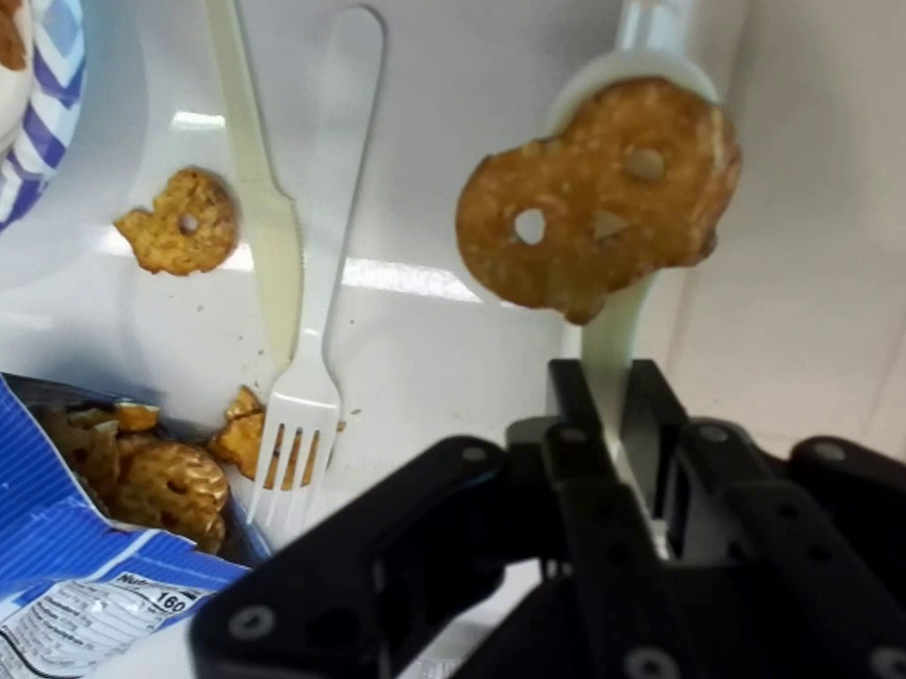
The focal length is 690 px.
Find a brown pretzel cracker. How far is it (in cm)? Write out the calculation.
Position in the image: (626, 182)
Edge pixels: (477, 278), (732, 127)
Span in the image = √((732 − 477)² + (278 − 127)²) = 296 px
Actual span ≈ 6.1 cm
Distance = focal length × actual span ÷ span in the image = 690 × 6.1 ÷ 296 = 14.2 cm
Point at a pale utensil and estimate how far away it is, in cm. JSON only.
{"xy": [303, 404], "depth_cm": 25.8}
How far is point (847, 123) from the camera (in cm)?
21.9
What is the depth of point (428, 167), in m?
0.231
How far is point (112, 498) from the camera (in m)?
0.256
